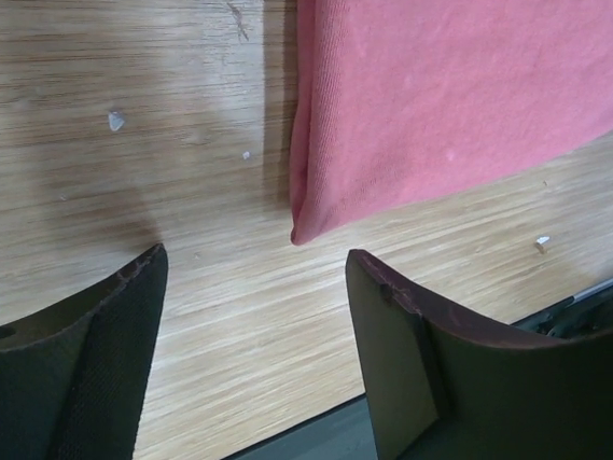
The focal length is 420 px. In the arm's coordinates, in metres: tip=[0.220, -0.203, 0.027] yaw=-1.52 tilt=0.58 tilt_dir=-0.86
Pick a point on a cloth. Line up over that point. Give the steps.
Cloth: pixel (456, 60)
Spot straight below the gripper: (238, 230)
Gap right in the picture ~ 0.088 m
Gap up in the picture ~ 0.058 m
Picture right, in the arm's axes = (cos(yaw), sin(yaw)) = (cos(-1.52), sin(-1.52)) = (0.051, -0.999)
Picture up, in the arm's axes = (-sin(yaw), cos(yaw)) = (0.999, 0.051)
Move = gap right * picture right + gap up * picture up = 0.088 * (0.051, -0.999) + 0.058 * (0.999, 0.051) = (0.062, -0.085) m
Goal = tip + move = (0.220, -0.203) + (0.062, -0.085) = (0.282, -0.288) m
Distance to move = sqrt(0.062**2 + (-0.085)**2) = 0.105 m
Lined up already (within 0.02 m)? 0.105 >= 0.02, so no
